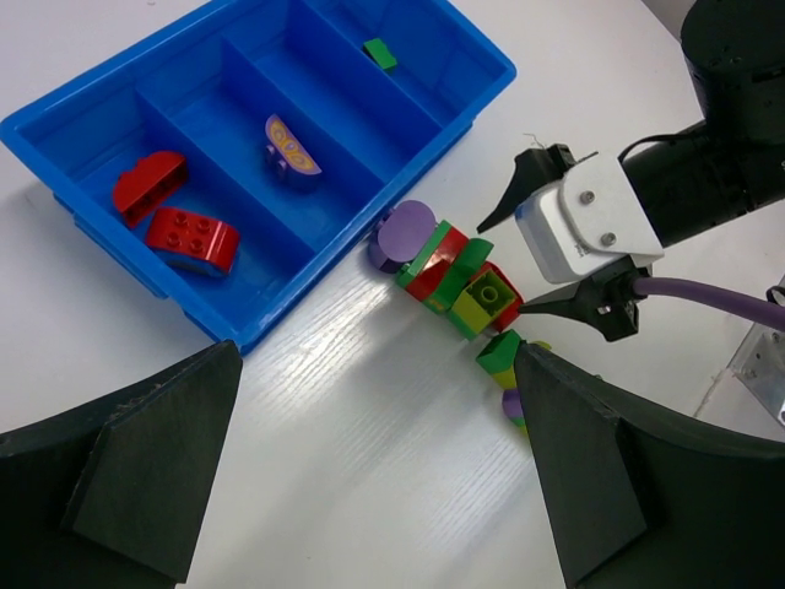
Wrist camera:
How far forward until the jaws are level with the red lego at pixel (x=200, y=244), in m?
0.164

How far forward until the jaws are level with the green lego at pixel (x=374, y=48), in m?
0.387

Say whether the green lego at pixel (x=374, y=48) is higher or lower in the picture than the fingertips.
Higher.

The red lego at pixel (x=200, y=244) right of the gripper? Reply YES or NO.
NO.

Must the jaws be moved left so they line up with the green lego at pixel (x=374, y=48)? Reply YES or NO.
YES.

